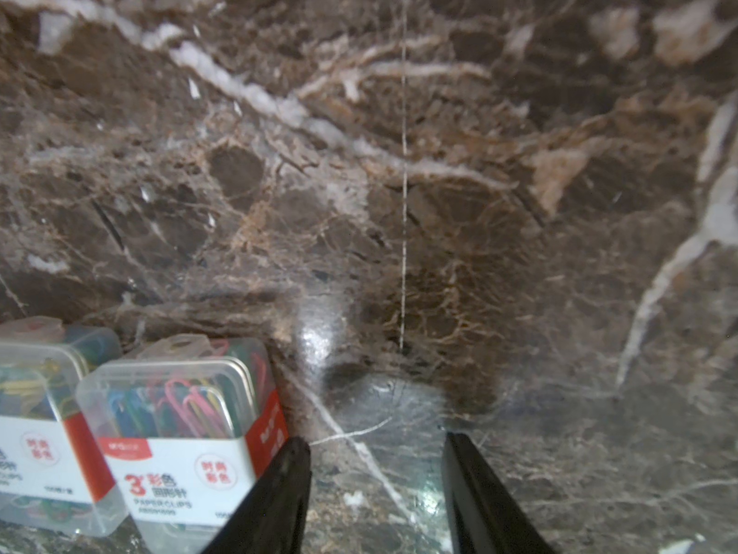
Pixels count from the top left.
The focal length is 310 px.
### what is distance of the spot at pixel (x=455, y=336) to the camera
Approx. 9.4 centimeters

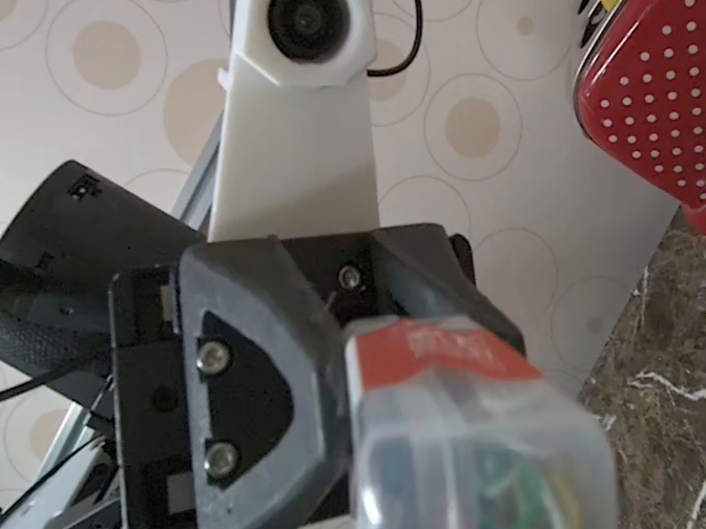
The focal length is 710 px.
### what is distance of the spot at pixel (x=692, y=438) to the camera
Approx. 51.3 centimeters

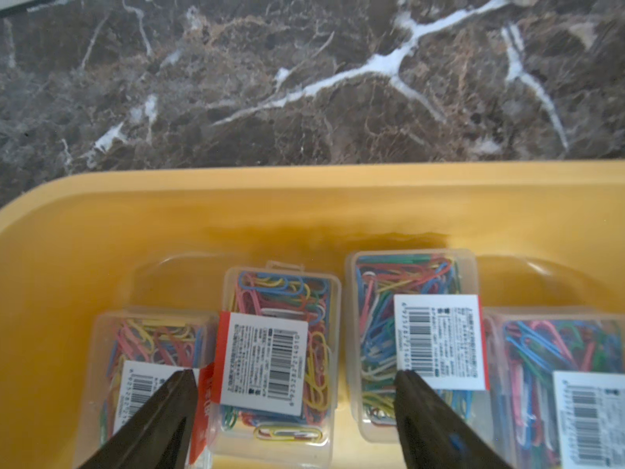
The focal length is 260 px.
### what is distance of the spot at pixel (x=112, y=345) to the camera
Approx. 10.3 centimeters

